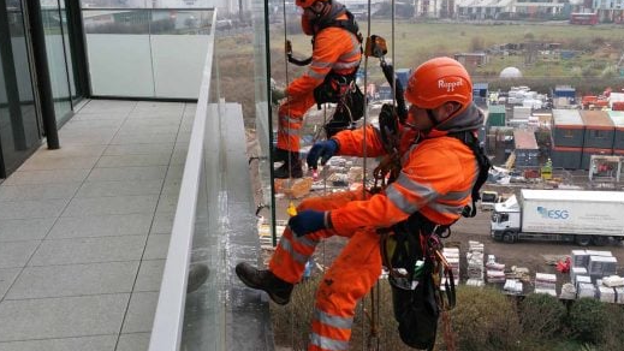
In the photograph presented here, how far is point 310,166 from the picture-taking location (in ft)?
13.3

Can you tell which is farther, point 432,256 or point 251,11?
point 251,11

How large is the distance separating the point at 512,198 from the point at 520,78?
10.3 metres

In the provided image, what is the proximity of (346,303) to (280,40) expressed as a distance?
9.10ft

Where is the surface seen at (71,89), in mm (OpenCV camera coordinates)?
(-3357, -1200, 9962)

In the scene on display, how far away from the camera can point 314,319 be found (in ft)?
11.6

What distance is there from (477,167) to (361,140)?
797mm

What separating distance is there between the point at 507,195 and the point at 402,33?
3972 centimetres

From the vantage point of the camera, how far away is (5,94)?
6.99m

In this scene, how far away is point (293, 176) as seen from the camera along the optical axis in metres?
5.96

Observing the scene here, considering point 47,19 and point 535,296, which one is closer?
point 47,19

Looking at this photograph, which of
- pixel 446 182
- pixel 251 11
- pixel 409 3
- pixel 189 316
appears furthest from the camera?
pixel 409 3

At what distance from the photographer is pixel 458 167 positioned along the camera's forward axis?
3.31 meters

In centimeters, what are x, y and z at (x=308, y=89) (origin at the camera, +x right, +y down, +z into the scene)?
(-3, -64, 532)

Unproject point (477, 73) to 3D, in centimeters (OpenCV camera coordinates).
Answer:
(1103, -675, 4740)

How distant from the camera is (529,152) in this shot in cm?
4697

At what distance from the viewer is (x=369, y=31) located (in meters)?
4.09

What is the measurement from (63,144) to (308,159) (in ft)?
16.4

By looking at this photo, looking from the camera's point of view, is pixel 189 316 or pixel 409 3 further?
pixel 409 3

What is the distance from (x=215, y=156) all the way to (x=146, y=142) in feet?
12.4

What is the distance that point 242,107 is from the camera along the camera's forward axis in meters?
9.42

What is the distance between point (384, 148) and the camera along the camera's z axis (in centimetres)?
408

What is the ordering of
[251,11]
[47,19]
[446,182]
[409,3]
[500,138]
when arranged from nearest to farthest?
[446,182] < [251,11] < [47,19] < [409,3] < [500,138]
